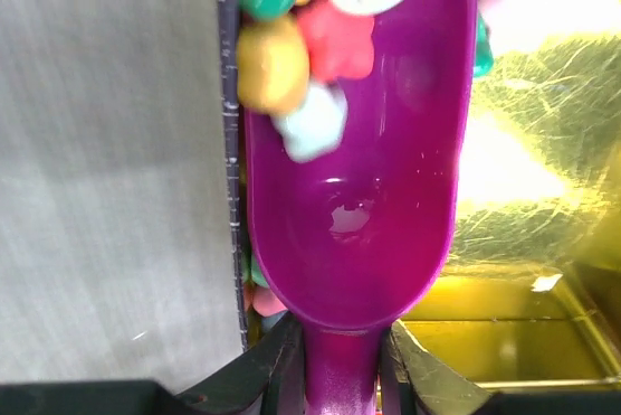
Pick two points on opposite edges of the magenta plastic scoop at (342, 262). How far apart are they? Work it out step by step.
Physical size ≈ 5.0 cm
Edges: (255, 251), (436, 274)
Apparent size = √((436 − 255)² + (274 − 251)²) = 182 px
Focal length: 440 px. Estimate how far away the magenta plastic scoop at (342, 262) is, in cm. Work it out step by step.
Distance = focal length × physical size / apparent size = 440 × 5.0 / 182 = 12.1 cm
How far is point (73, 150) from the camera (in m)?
0.142
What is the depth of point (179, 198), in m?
0.174
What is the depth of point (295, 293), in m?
0.119
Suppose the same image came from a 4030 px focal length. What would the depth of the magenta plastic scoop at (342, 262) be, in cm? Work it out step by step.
Distance = focal length × physical size / apparent size = 4030 × 5.0 / 182 = 110.7 cm
